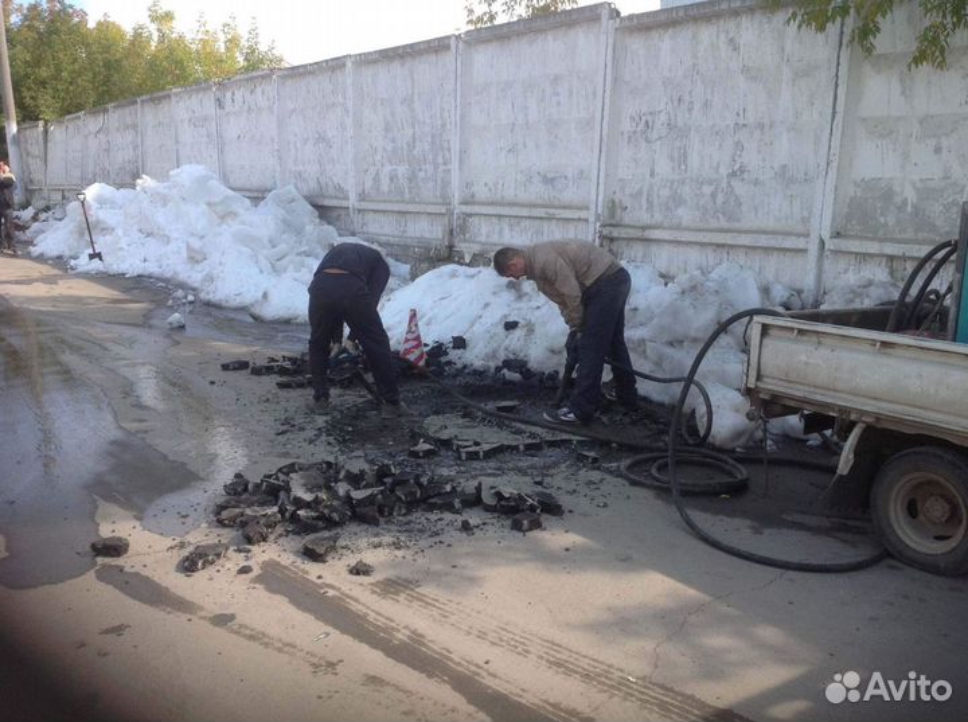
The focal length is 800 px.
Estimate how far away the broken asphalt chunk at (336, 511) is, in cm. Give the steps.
Endpoints: (317, 512), (350, 512)
True span ≈ 19.7 cm
Span in pixels = 350 - 317 = 33 px
Depth = focal length × true span / span in pixels = 800 × 19.7 / 33 = 477.6 cm
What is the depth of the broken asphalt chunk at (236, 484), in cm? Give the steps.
Endpoints: (223, 485), (249, 485)
True span ≈ 16.8 cm
Span in pixels = 249 - 223 = 26 px
Depth = focal length × true span / span in pixels = 800 × 16.8 / 26 = 516.9 cm
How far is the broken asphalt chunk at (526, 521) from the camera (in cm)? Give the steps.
Endpoints: (510, 525), (541, 519)
True span ≈ 19.1 cm
Span in pixels = √((541 - 510)² + (525 - 519)²) = 32 px
Depth = focal length × true span / span in pixels = 800 × 19.1 / 32 = 477.5 cm
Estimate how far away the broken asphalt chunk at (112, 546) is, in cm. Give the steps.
Endpoints: (90, 546), (129, 546)
True span ≈ 21.5 cm
Span in pixels = 129 - 90 = 39 px
Depth = focal length × true span / span in pixels = 800 × 21.5 / 39 = 441.0 cm
